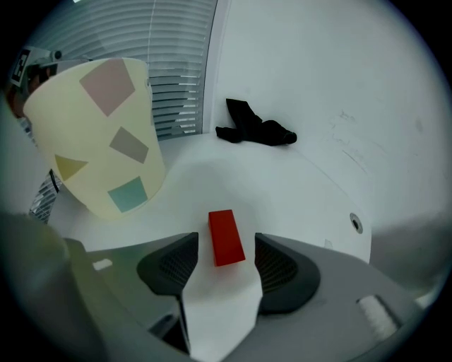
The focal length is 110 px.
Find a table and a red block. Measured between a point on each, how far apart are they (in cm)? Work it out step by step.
Table: pixel (303, 190), depth ≈ 22.0 cm
Red block: pixel (227, 237), depth ≈ 10.5 cm
Gap across the image ≈ 18.4 cm
Depth gap = 22.0 − 10.5 = 11.5 cm
Distance = √(gap across the image² + depth gap²) = √(18.4² + 11.5²) = 21.7 cm
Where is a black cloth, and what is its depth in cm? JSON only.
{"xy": [253, 130], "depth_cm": 36.7}
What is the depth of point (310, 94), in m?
0.253
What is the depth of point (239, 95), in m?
0.315
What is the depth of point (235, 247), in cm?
9.9
